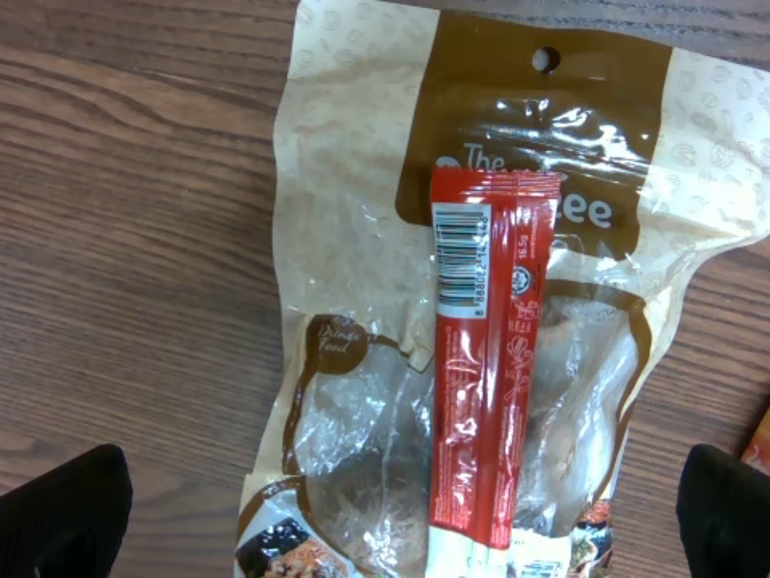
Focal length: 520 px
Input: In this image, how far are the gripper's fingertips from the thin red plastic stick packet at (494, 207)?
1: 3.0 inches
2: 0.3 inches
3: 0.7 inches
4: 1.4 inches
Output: 1
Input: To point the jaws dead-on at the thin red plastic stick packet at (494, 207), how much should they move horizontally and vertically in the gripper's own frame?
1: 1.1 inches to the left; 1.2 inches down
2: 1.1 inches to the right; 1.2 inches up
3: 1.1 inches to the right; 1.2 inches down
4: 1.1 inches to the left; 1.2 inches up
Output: 2
